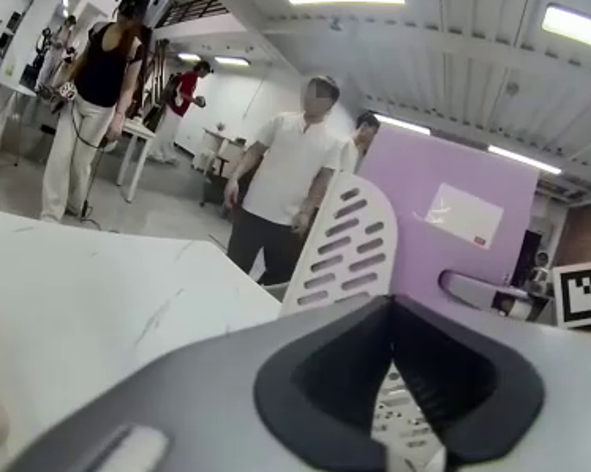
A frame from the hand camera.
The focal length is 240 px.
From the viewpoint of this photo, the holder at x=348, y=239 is 28.3 cm away.
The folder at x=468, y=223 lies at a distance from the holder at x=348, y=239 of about 15.2 cm.
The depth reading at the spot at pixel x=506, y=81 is 149.2 cm.
